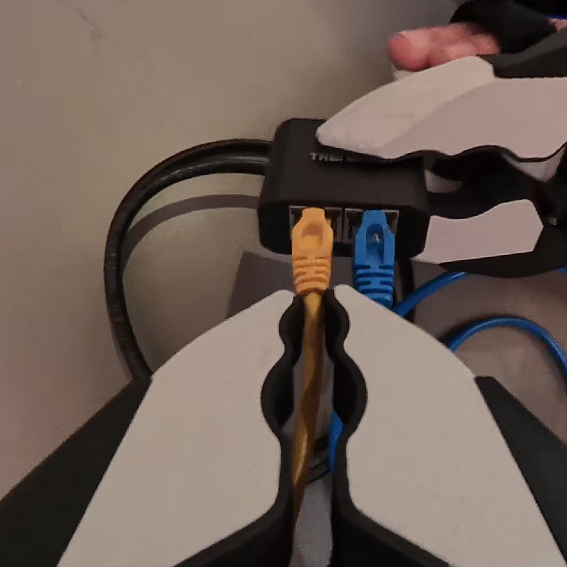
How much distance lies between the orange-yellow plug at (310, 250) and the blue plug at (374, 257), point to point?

2.6 cm

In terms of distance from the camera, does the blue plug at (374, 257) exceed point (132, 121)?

No

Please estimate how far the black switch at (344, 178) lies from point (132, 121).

13.2 cm

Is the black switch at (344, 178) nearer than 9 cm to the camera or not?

No

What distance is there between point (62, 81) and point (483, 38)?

18.0 cm

